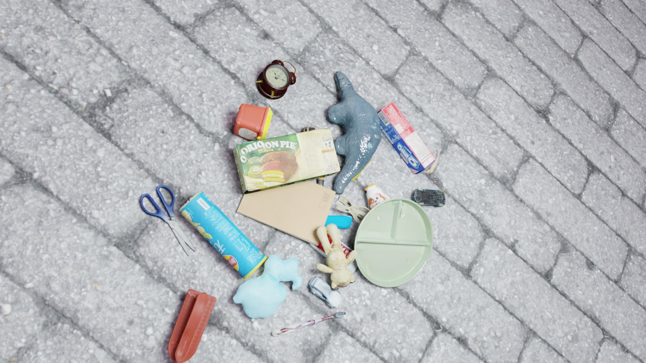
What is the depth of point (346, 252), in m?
1.136
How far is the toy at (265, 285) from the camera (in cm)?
104.4
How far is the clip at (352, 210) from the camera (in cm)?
118.0
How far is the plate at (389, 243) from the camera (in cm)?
116.7
